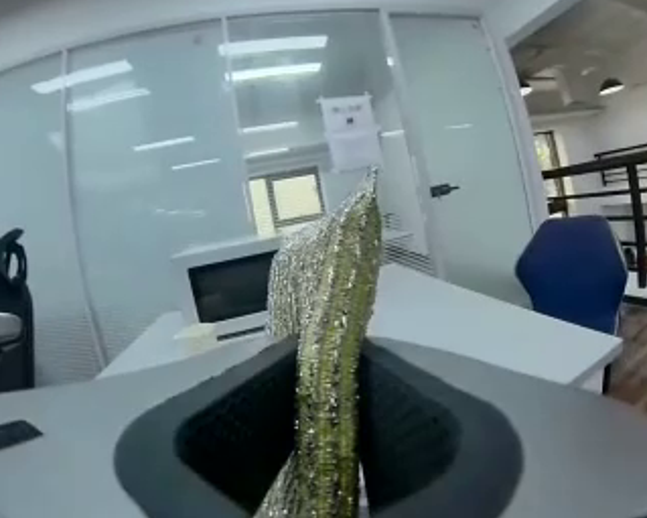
Q1. Which one is more in the foreground, the point at (72,137) or the scrubber located at (331,332)? Answer in a sentence.
A1. It's the scrubber located at (331,332).

Q2. Which is nearer to the camera, would you say: the point at (177,114) or the point at (426,135)? Answer in a sentence.
A2. The point at (177,114) is closest.

Q3. Please report the distance between the lens and the point at (360,104). I need it in meters. Tell me briefly.
A3. 1.76 metres, roughly.

